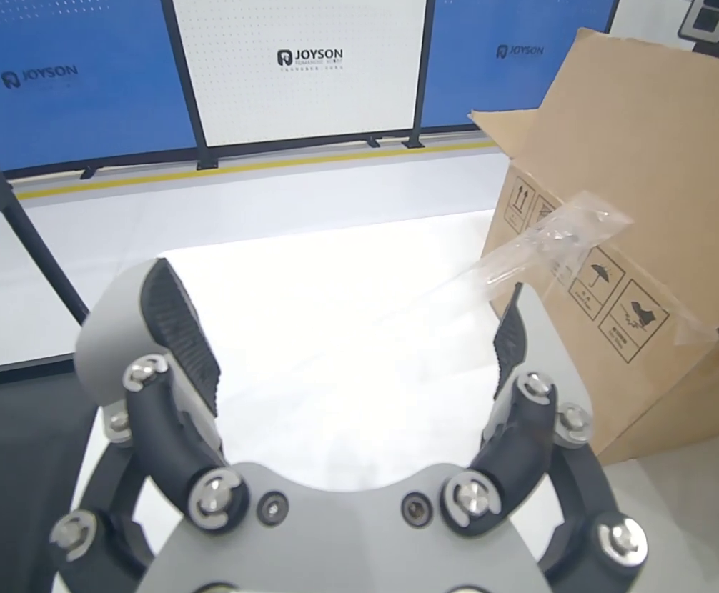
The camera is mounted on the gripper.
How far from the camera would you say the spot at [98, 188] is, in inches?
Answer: 75.0 in
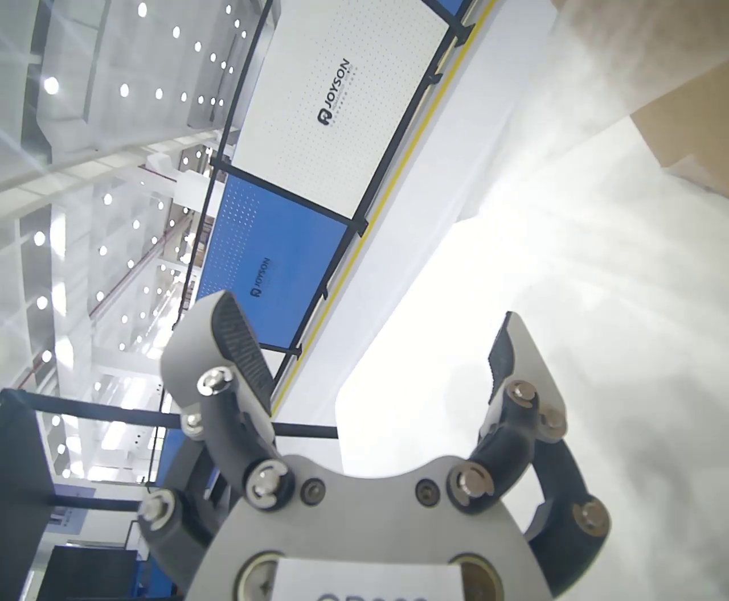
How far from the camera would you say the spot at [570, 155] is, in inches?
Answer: 7.8 in
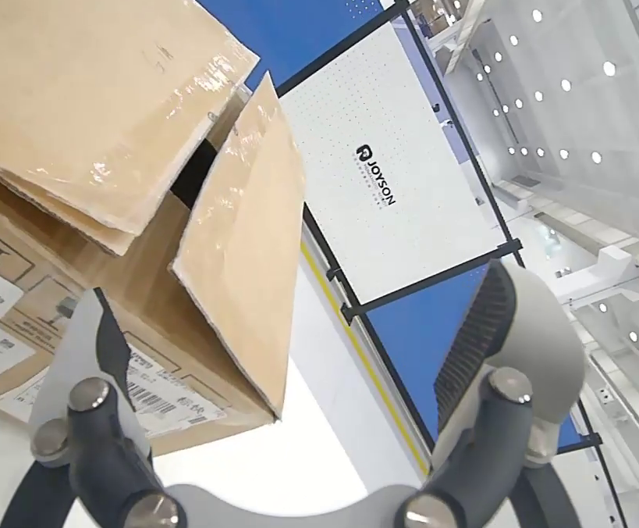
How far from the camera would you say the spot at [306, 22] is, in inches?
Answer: 84.3 in
